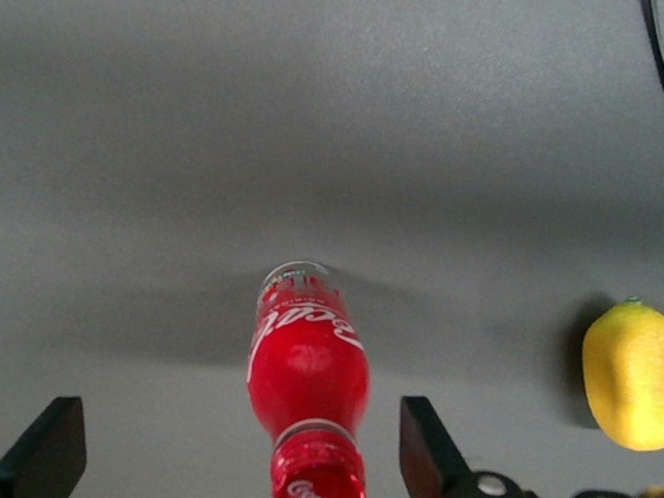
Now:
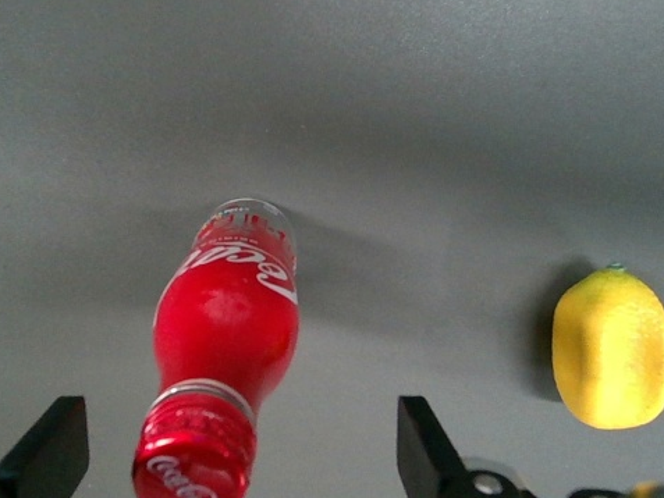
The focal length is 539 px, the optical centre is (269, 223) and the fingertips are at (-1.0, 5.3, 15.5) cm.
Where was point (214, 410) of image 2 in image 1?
[332, 442]
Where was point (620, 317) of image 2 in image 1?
[643, 346]
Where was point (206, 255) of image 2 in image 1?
[286, 316]
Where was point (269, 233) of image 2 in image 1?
[327, 291]
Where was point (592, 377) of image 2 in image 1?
[624, 402]
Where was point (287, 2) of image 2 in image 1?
[324, 90]
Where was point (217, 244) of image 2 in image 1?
[291, 305]
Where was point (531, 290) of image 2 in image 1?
[558, 326]
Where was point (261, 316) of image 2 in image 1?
[344, 364]
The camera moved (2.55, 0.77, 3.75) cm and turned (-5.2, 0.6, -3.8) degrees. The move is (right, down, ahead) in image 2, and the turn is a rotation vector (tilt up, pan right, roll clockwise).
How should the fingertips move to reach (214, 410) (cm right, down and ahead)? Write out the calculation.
In image 1: (332, 442)
Lens distortion: small
With the camera's turn undone = (332, 442) rotated by (5.2, -0.6, 3.8) degrees = (312, 390)
Parallax in x = 312 - 214 = 98 px
Pixels from centre = 312 - 269 = 43 px
Depth = (focal length × move right - pixels from centre × move ahead) / parallax = (539 × 2.55 - 43 × 3.75) / 98 = (1374.45 - 161.25) / 98 = 1213.2 / 98 = 12.4 cm
Right of the camera = (x - centre x) × depth / focal length = (214 - 269) × 12.4 / 539 = -1.3 cm
Down from the camera = (y - centre y) × depth / focal length = (410 - 223) × 12.4 / 539 = 4.3 cm
Offset = (right, down, depth) - fingertips = (-1.3, 4.3, 12.4) - (-1.0, 5.3, 15.5) = (-0.3, -1.0, -3.1) cm
Between the fingers? maybe
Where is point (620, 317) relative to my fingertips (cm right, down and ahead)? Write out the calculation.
In image 1: (643, 346)
Lens distortion: small
With the camera's turn undone = (643, 346) rotated by (5.2, -0.6, 3.8) degrees = (621, 318)
Parallax in x = 621 - 620 = 1 px, too small to triangulate
Depth ≈ 25.4 cm
Right of the camera ≈ 16.8 cm
Down from the camera ≈ 4.5 cm
Offset = (right, down, depth) - fingertips = (16.8, 4.5, 25.4) - (-1.0, 5.3, 15.5) = (17.8, -0.8, 9.9) cm
Between the fingers? no
